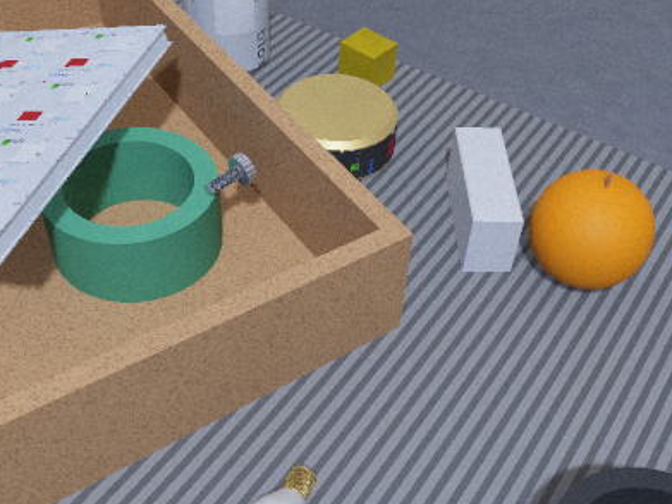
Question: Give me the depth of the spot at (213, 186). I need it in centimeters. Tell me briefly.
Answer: 50.4 centimetres from the camera.

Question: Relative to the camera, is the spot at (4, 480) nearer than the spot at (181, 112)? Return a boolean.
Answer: true

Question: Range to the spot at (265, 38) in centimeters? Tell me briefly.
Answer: The depth is 67.7 centimetres.

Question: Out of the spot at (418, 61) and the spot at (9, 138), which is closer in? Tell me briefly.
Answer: It looks like the spot at (9, 138) is nearer.

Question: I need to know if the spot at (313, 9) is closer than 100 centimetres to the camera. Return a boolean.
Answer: false

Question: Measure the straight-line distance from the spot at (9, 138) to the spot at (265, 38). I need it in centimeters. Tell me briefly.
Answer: Around 24.7 centimetres, point to point.

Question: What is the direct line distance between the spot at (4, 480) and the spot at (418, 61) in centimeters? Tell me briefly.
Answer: My estimate is 192.6 centimetres.

